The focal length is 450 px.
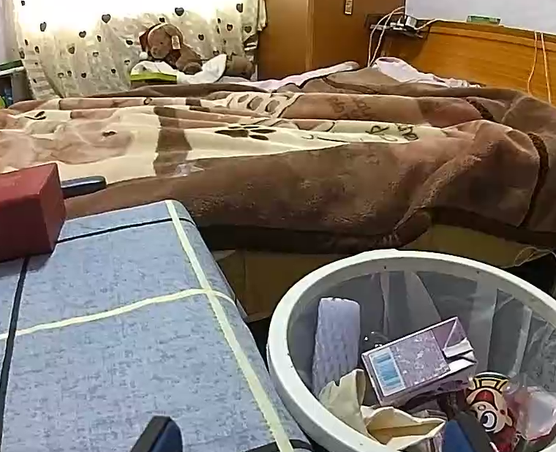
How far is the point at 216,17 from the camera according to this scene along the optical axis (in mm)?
2567

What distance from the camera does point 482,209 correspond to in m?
0.85

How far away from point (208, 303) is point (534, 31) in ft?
5.22

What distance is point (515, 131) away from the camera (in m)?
0.91

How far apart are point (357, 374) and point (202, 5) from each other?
2758 millimetres

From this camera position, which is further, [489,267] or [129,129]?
[129,129]

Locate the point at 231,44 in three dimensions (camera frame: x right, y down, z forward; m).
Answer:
(-0.297, -1.139, 2.638)

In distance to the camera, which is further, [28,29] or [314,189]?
[28,29]

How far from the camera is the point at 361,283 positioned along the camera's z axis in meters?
0.38

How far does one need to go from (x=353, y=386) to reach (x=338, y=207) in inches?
20.73

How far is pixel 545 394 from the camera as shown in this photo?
27.3 cm

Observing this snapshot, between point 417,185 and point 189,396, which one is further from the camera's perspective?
point 417,185

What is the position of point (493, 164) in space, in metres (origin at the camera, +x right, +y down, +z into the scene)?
(0.433, -0.138, 0.841)

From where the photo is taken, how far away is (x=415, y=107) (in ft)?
3.74

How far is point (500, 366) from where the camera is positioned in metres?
0.36

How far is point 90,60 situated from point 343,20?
1.46 meters

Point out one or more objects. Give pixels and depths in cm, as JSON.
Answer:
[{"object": "blue checked tabletop", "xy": [24, 387], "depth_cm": 24.1}]

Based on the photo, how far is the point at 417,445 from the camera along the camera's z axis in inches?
8.52
